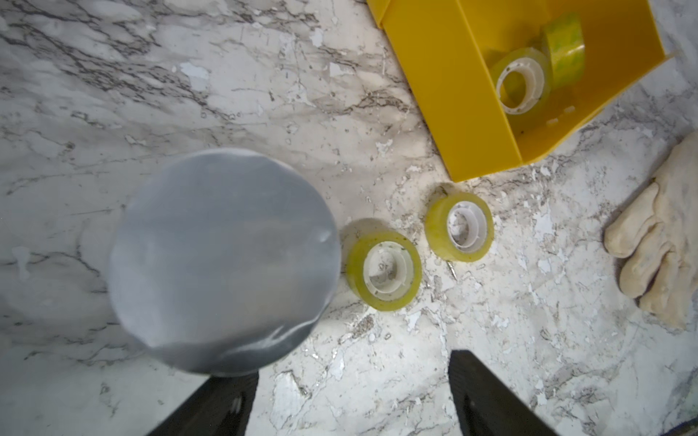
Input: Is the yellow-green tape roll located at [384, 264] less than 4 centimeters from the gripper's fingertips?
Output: nope
